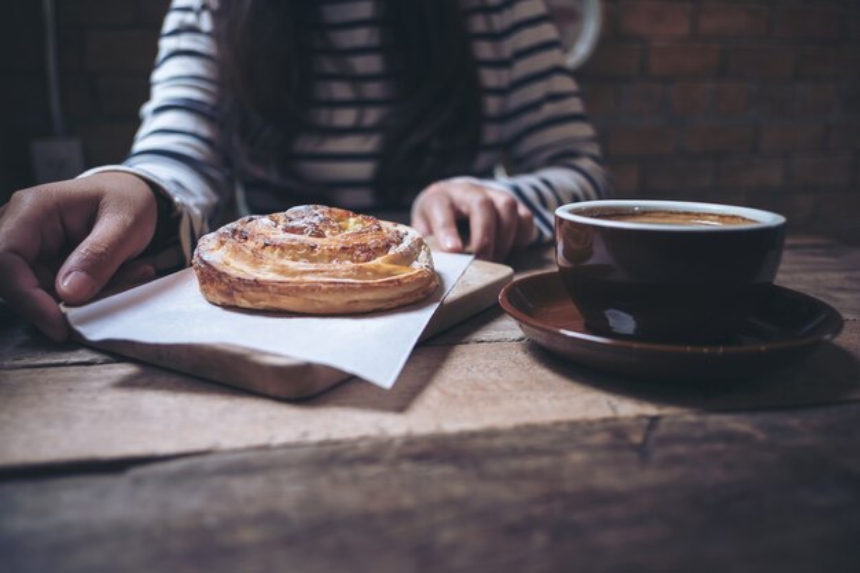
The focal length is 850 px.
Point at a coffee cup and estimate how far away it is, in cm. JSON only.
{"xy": [668, 265], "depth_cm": 35.8}
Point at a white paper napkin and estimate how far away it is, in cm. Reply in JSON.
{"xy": [267, 330], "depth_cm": 39.2}
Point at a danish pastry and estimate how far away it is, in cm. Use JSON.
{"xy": [313, 263], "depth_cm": 44.2}
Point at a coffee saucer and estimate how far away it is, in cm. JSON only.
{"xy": [661, 359], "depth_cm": 34.0}
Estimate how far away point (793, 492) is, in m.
0.290
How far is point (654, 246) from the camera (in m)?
0.357
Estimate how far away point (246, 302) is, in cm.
41.8
